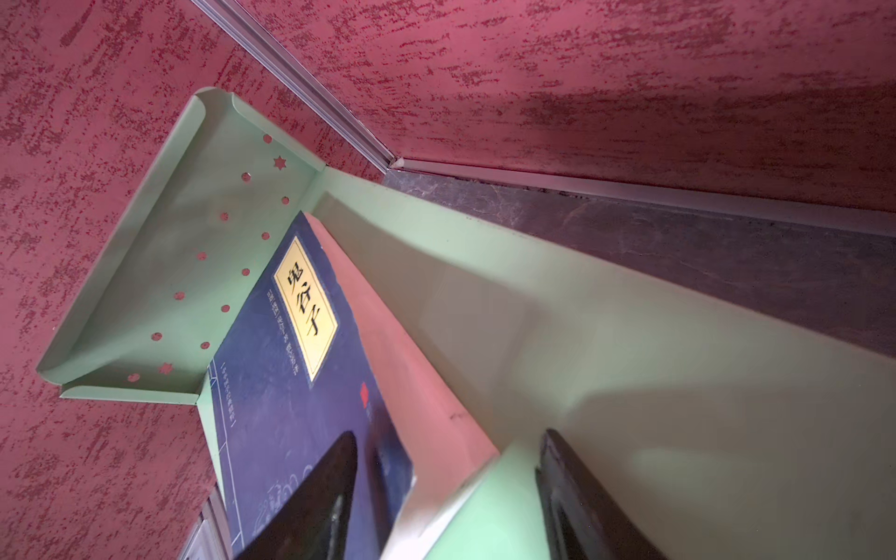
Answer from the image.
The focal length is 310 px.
[INFO] the blue book forward separation from the fingertips along the tool axis (cm): 5
[INFO] shift to point the jaws at the yellow title label (cm; count right and down as positive): (-8, 0)
[INFO] the blue book side relative to gripper (left/right): left
[INFO] fingertip advance needed to reach the yellow title label (cm): 8
